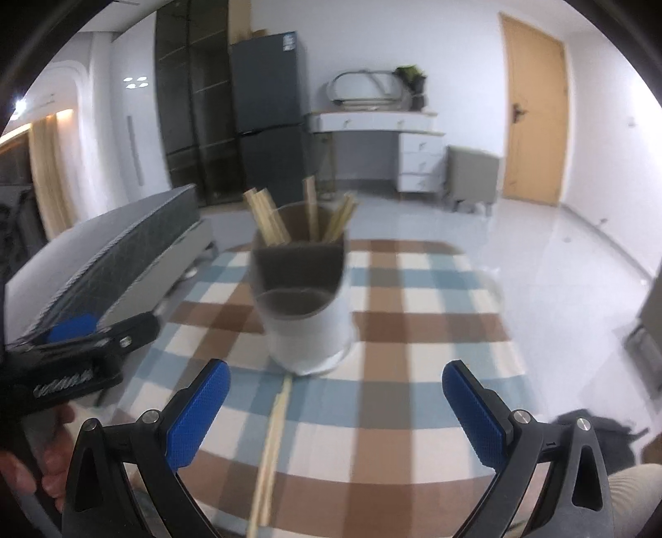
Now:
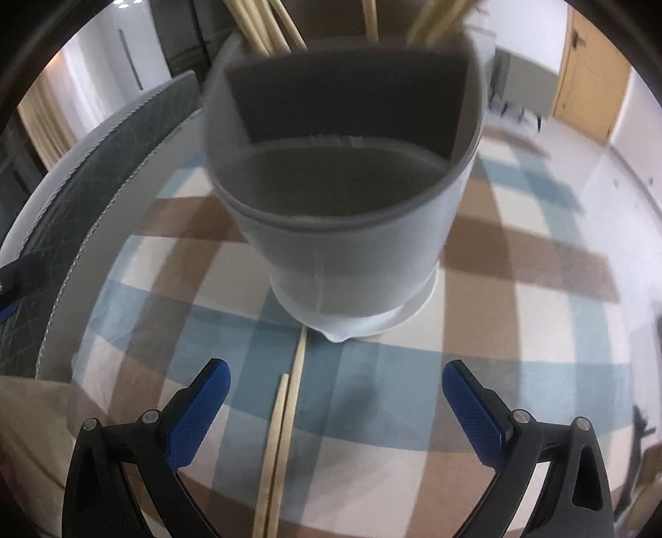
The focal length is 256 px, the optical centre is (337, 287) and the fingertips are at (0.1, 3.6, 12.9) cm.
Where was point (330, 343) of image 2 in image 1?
[300, 377]
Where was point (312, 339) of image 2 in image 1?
[293, 378]
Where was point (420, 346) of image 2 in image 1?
[348, 378]
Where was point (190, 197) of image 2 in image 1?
[212, 303]
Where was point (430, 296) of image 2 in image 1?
[351, 355]
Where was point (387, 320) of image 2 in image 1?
[329, 365]
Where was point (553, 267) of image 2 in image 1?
[442, 330]
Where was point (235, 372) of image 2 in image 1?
[250, 395]
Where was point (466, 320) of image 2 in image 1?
[375, 365]
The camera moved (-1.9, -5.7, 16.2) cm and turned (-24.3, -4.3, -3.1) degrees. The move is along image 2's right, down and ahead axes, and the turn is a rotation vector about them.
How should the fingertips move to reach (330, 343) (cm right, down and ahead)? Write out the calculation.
Same point in image 1: (300, 377)
Lens distortion: too large to triangulate
Estimated depth ≈ 15.9 cm
Right of the camera = (x - centre x) · depth / focal length = (330 - 337) · 15.9 / 256 = -0.4 cm
Down from the camera = (y - centre y) · depth / focal length = (343 - 287) · 15.9 / 256 = 3.5 cm
Offset = (right, down, depth) - fingertips = (-0.4, 3.5, 15.9) - (0.1, 3.6, 12.9) = (-0.5, -0.1, 3.0) cm
Is that point where the fingertips would close? no
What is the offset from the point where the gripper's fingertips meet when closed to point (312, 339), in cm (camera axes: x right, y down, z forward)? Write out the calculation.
Same point in image 1: (293, 378)
Lens distortion: too large to triangulate
Estimated depth ≈ 16.1 cm
Right of the camera = (x - centre x) · depth / focal length = (312 - 337) · 16.1 / 256 = -1.6 cm
Down from the camera = (y - centre y) · depth / focal length = (339 - 287) · 16.1 / 256 = 3.3 cm
Offset = (right, down, depth) - fingertips = (-1.6, 3.3, 16.1) - (0.1, 3.6, 12.9) = (-1.7, -0.3, 3.2) cm
Is that point where the fingertips would close? no
